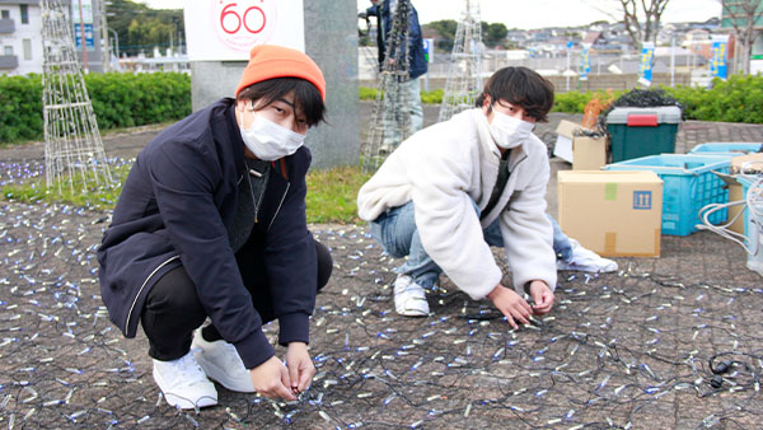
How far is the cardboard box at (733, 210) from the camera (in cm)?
446.9
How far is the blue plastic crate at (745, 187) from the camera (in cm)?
379.3
